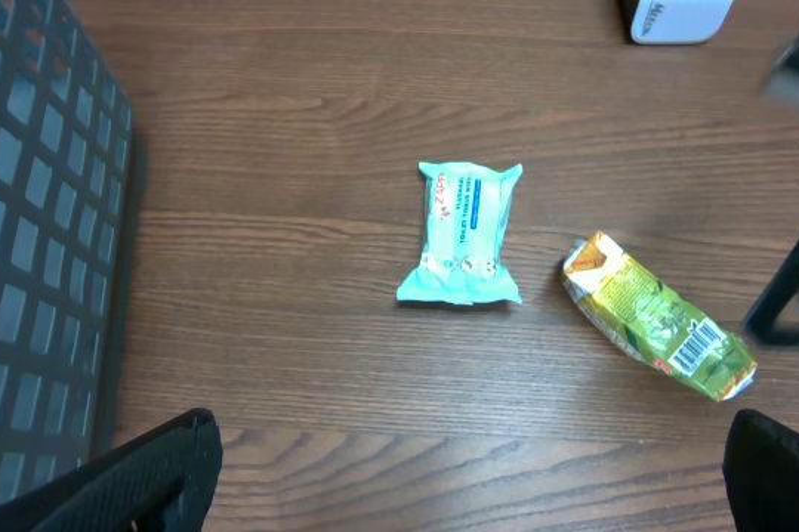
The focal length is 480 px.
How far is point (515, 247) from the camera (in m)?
0.38
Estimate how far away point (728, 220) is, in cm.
39.7
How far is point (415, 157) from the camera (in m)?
0.41
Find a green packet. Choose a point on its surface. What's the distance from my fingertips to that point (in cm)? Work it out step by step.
Where the fingertips would meet: at (460, 437), depth ~ 9.5 cm
Green packet: at (651, 322), depth ~ 30.9 cm
Forward = object depth - fingertip depth = 30.9 - 9.5 = 21.4 cm
Right of the fingertips ~ 12.1 cm
Down from the fingertips ~ 0.2 cm
Total distance = sqrt(forward**2 + right**2 + down**2) = sqrt(21.4**2 + 12.1**2 + 0.2**2) = 24.6 cm
